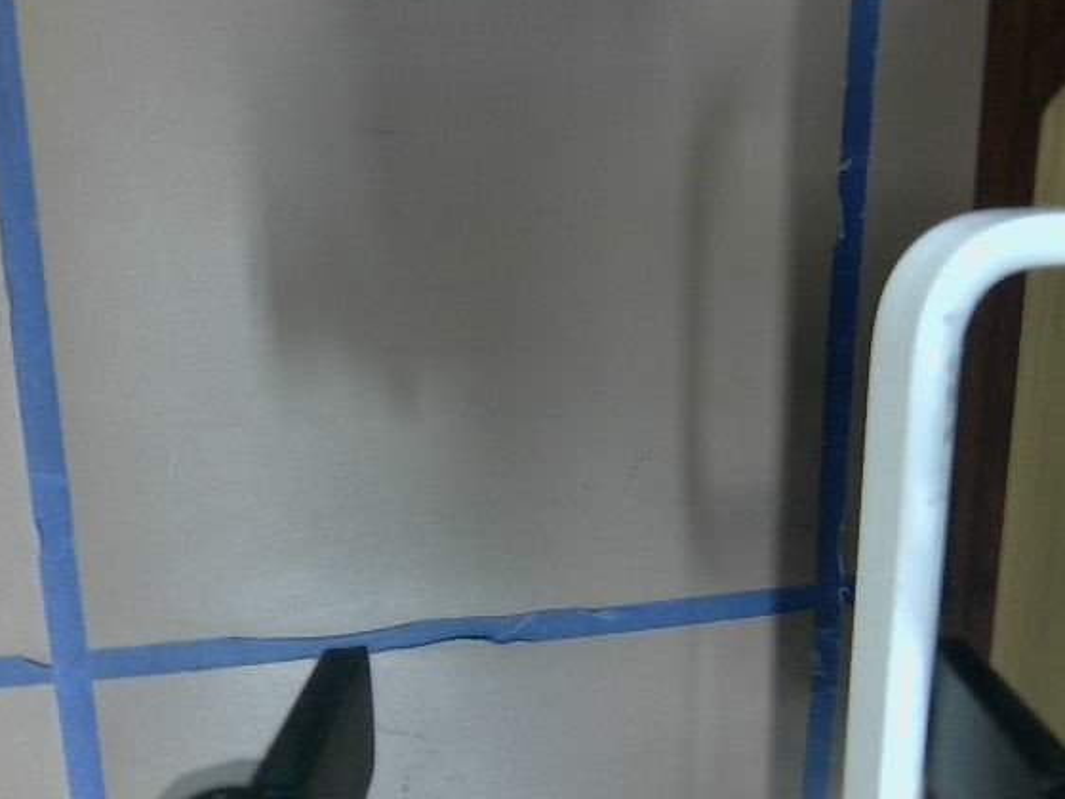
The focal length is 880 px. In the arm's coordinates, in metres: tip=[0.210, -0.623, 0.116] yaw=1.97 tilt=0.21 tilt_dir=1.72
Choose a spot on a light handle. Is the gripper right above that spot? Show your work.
Light handle: pixel (915, 496)
Spot straight below the gripper: (530, 467)
Gap right in the picture ~ 0.056 m
Gap up in the picture ~ 0.026 m, after correcting for the viewing angle (in raw pixels, the point is below the landing spot)
Picture right, in the arm's axes = (cos(yaw), sin(yaw)) = (cos(1.97), sin(1.97)) = (-0.389, 0.921)
Picture up, in the arm's axes = (-sin(yaw), cos(yaw)) = (-0.921, -0.389)
Move = gap right * picture right + gap up * picture up = 0.056 * (-0.389, 0.921) + 0.026 * (-0.921, -0.389) = (-0.046, 0.041) m
New position = tip + move = (0.210, -0.623) + (-0.046, 0.041) = (0.164, -0.582) m
Distance to move = sqrt((-0.046)**2 + 0.041**2) = 0.062 m
Lined up (within 0.02 m)? 0.062 >= 0.02, so no
